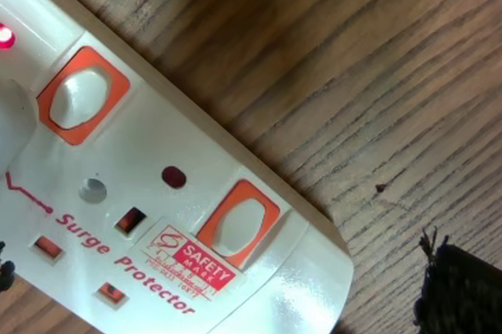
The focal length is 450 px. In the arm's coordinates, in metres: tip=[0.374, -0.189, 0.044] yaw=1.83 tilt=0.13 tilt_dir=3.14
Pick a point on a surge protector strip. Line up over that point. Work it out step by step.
Surge protector strip: at (187, 154)
Where the gripper would land: (209, 204)
Offset right in the image: about -0.006 m
Offset up in the image: about 0.014 m
Image right, in the arm's axes = (cos(yaw), sin(yaw)) = (cos(1.83), sin(1.83)) = (-0.256, 0.967)
Image up, in the arm's axes = (-sin(yaw), cos(yaw)) = (-0.967, -0.256)
Move = offset right * image right + offset up * image up = -0.006 * (-0.256, 0.967) + 0.014 * (-0.967, -0.256) = (-0.012, -0.009) m
Target = tip + move = (0.374, -0.189) + (-0.012, -0.009) = (0.362, -0.198) m
Distance to move = sqrt((-0.012)^2 + (-0.009)^2) = 0.015 m
Lined up before the move (within 0.02 m)? 0.015 < 0.02, so yes
